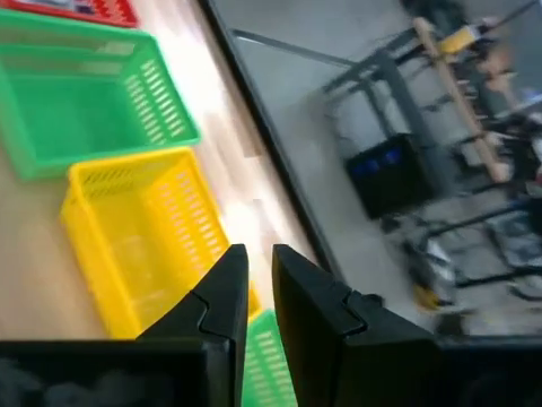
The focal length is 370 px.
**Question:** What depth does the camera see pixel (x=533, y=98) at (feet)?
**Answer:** 11.7 ft

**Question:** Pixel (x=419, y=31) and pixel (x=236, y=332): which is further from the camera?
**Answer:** pixel (x=419, y=31)

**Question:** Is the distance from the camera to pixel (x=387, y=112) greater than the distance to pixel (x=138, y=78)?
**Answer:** yes

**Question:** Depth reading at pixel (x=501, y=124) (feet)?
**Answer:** 10.0 ft

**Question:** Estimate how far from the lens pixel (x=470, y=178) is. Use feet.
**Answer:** 9.3 ft

